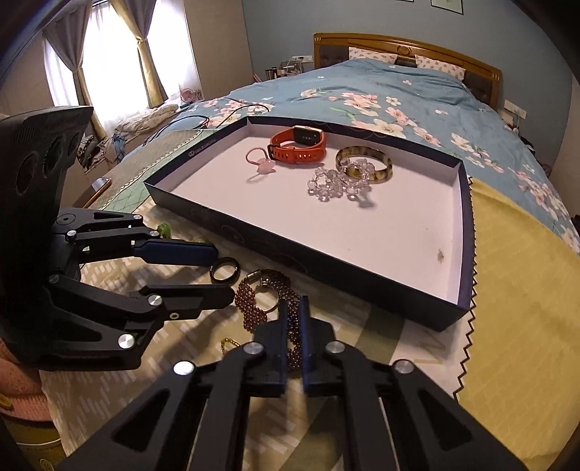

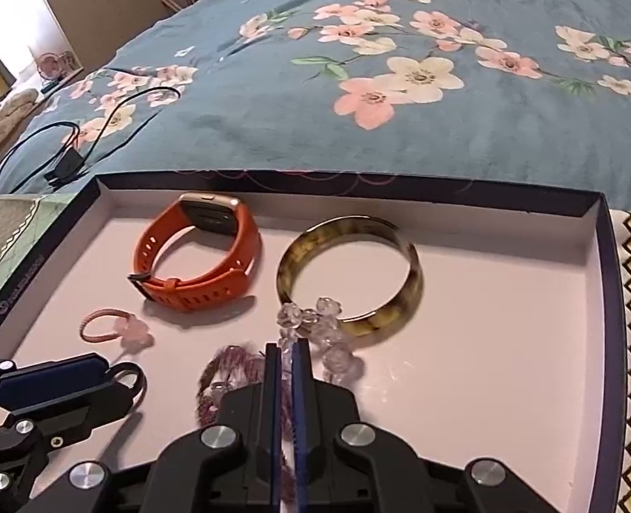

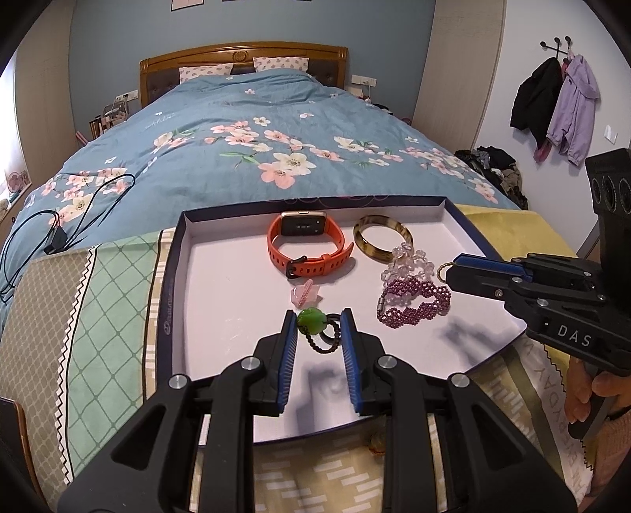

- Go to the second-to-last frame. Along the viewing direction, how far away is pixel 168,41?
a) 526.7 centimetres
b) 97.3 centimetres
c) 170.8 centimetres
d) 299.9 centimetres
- b
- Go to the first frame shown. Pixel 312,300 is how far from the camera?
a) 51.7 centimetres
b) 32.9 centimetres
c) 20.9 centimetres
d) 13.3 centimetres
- d
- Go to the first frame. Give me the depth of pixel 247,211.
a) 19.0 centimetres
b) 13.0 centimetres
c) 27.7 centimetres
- a
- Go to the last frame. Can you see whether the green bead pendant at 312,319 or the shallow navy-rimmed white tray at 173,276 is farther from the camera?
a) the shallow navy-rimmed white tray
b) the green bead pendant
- a
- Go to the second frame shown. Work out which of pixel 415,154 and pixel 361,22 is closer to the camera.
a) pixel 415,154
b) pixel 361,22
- a
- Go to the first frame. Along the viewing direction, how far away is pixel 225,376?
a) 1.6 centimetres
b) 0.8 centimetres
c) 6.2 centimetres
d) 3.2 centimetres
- c
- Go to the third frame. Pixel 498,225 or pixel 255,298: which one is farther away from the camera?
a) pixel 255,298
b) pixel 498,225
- b
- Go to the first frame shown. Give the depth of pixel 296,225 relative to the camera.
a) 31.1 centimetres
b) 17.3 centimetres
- b
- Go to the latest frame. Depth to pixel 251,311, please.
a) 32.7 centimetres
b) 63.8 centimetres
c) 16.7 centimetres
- c
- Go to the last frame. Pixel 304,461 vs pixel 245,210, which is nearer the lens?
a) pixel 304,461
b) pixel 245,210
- a
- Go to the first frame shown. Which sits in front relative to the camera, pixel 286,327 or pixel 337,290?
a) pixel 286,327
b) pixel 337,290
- a
